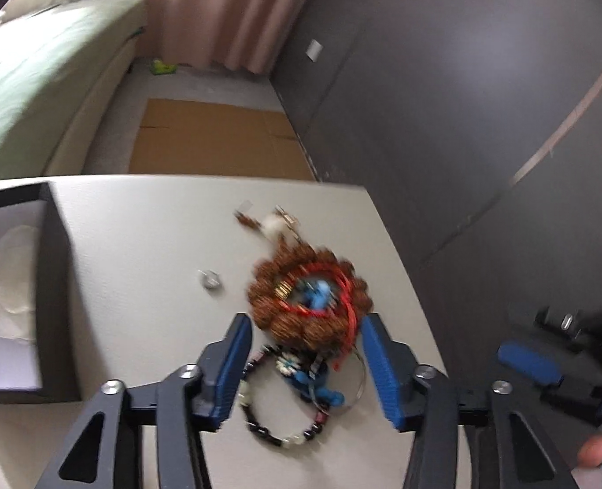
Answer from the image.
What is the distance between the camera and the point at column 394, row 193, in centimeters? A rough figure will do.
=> 68 centimetres.
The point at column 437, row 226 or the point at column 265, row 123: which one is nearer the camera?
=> The point at column 437, row 226.
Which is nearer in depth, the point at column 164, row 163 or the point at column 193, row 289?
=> The point at column 193, row 289.
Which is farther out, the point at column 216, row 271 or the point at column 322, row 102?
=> The point at column 322, row 102.
